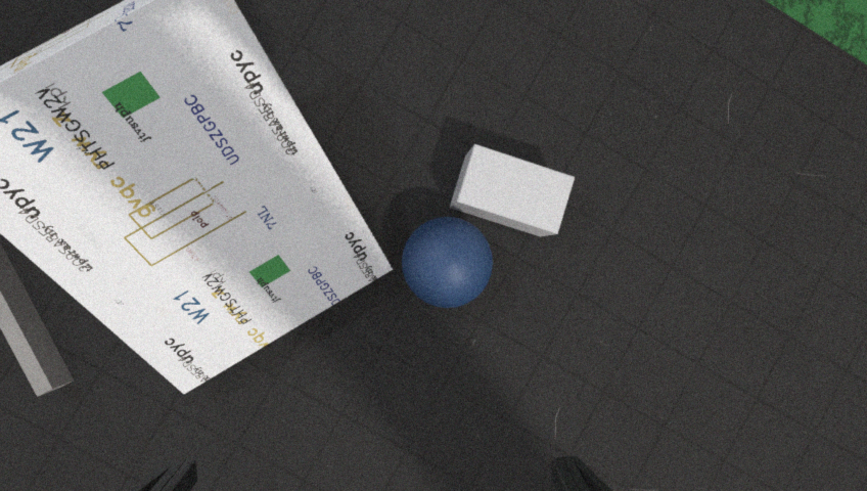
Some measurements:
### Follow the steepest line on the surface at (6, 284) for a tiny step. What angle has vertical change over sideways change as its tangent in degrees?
~90°

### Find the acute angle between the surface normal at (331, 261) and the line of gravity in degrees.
~38°

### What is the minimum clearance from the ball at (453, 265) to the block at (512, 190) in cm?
~0.8 cm

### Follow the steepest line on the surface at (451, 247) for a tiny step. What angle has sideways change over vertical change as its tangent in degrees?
~71°

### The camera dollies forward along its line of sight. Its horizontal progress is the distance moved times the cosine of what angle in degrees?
~85°

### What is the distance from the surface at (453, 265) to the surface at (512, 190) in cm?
~6.1 cm

